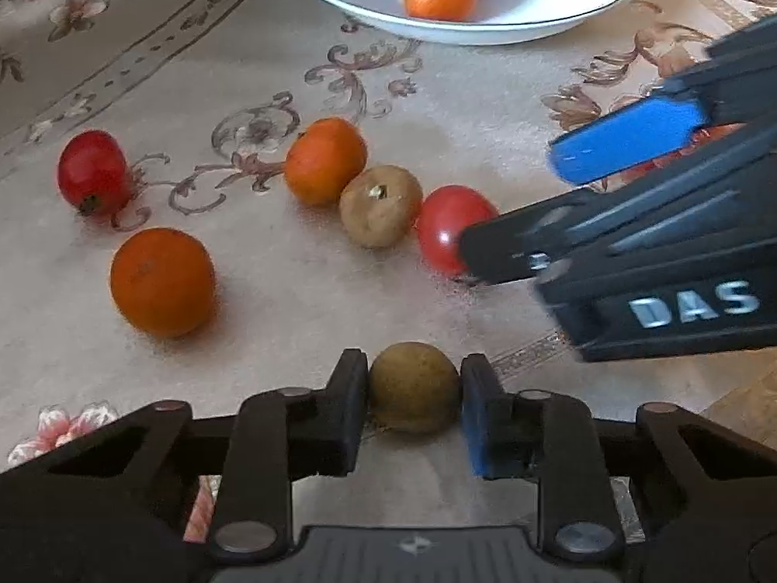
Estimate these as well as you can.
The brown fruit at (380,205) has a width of 2.9 centimeters.
